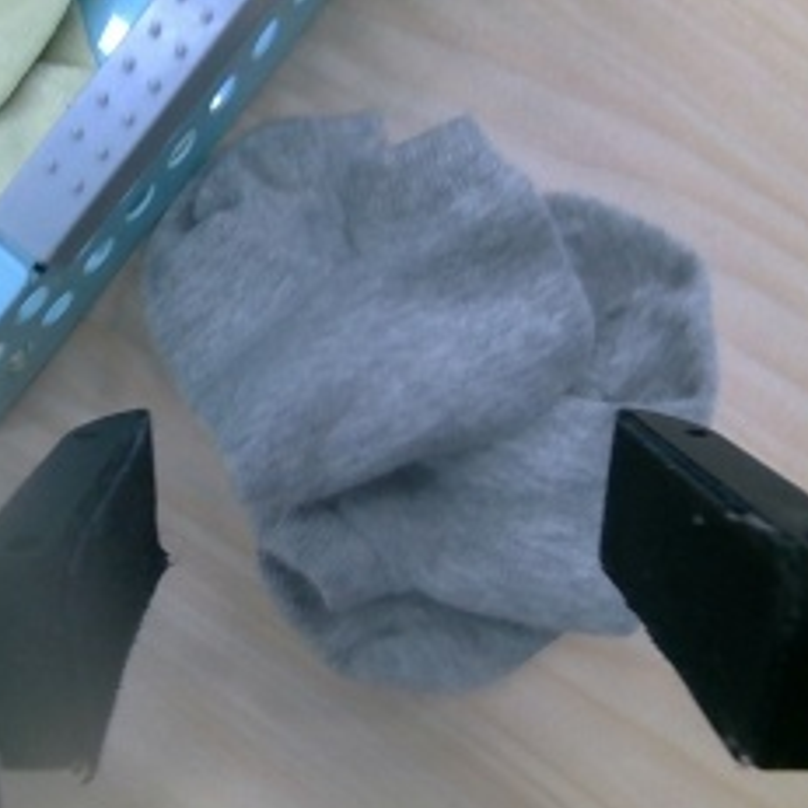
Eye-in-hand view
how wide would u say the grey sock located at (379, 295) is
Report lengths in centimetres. around 11.1 cm
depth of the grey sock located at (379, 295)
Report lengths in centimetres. around 16.3 cm
